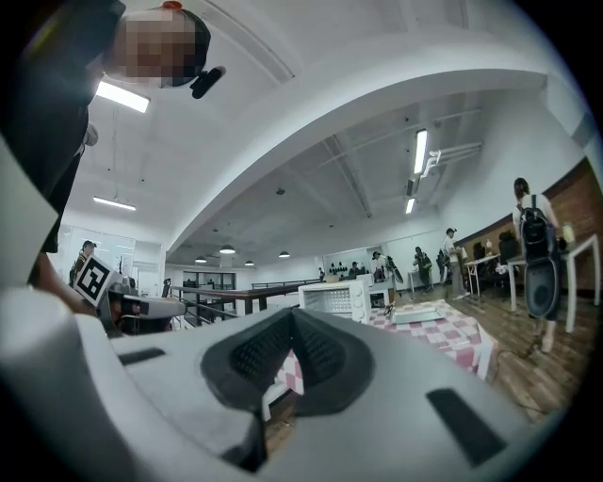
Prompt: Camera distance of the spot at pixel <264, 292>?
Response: 118 centimeters

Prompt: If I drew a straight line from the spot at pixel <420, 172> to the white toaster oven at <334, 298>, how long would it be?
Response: 337 centimeters

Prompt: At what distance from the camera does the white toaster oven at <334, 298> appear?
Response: 103 centimeters

